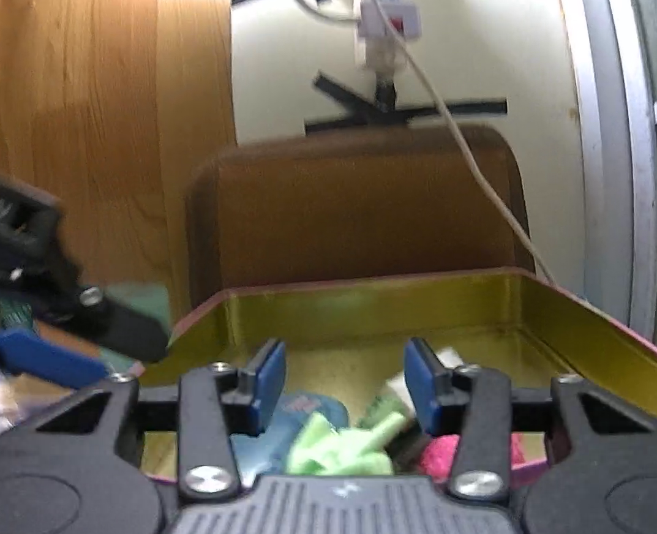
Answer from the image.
Determine whether pixel (376, 71) or pixel (247, 422) is closer to the camera. Reply in plain English.
Answer:
Measured from the camera, the closer of pixel (376, 71) and pixel (247, 422) is pixel (247, 422).
Based on this photo, what's the distance between pixel (413, 9) and pixel (245, 183) in inches? Reply in plain English.
Answer:
The real-world distance between pixel (413, 9) and pixel (245, 183) is approximately 10.0 inches.
How far is pixel (568, 301) away from pixel (635, 312) in inches? Reply in plain English.
Answer:
distance from pixel (568, 301) to pixel (635, 312) is roughly 9.5 inches
Which is at less depth: pixel (152, 249) or pixel (413, 9)? Reply in plain English.
Answer:
Checking pixel (152, 249) against pixel (413, 9), the one with less depth is pixel (413, 9).
